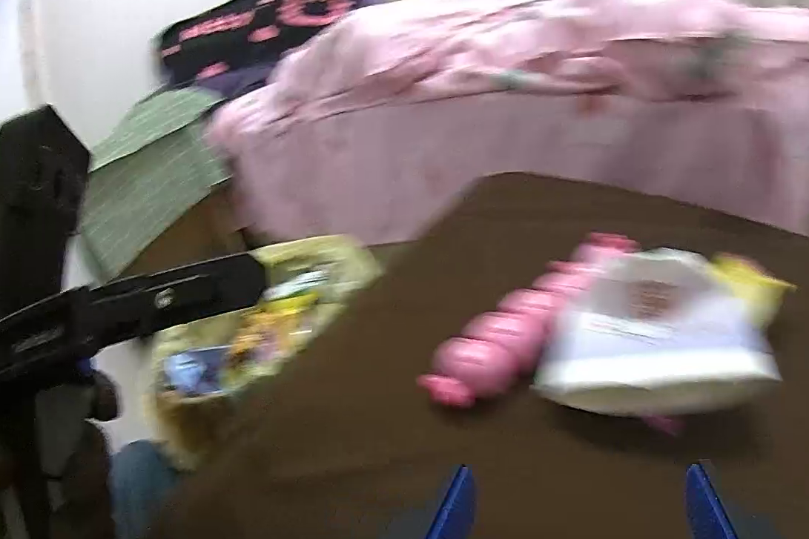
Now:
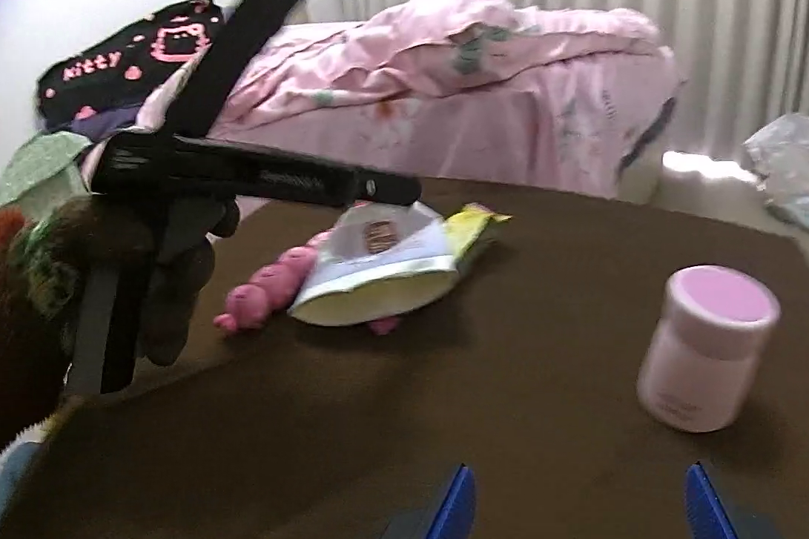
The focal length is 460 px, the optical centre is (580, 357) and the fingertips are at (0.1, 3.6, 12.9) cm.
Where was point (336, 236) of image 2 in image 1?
[594, 288]
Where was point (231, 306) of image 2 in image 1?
[457, 370]
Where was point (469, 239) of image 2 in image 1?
[767, 322]
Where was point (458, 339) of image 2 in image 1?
[753, 447]
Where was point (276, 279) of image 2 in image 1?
[520, 340]
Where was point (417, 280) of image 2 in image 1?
[731, 383]
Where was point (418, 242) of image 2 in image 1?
[718, 325]
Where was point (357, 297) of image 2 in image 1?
[653, 393]
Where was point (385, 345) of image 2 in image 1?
[664, 446]
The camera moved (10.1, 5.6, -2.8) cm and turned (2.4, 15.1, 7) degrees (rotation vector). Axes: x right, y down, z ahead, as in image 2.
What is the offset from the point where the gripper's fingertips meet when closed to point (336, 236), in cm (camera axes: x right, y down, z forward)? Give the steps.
In image 1: (594, 288)
Lens distortion: too large to triangulate
Depth by eye ≈ 25.7 cm
Right of the camera ≈ -15.6 cm
Down from the camera ≈ -7.8 cm
From the fingertips = (right, down, depth) − fingertips = (-15.6, -7.8, 25.7) − (0.1, 3.6, 12.9) = (-15.7, -11.4, 12.8) cm
If I closed now, would that point be between the fingertips? no
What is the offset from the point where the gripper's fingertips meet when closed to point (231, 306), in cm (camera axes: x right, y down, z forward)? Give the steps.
In image 1: (457, 370)
Lens distortion: too large to triangulate
Depth by eye ≈ 22.1 cm
Right of the camera ≈ -21.4 cm
Down from the camera ≈ -3.2 cm
From the fingertips = (right, down, depth) − fingertips = (-21.4, -3.2, 22.1) − (0.1, 3.6, 12.9) = (-21.5, -6.8, 9.2) cm
If I closed now, would that point be between the fingertips? no
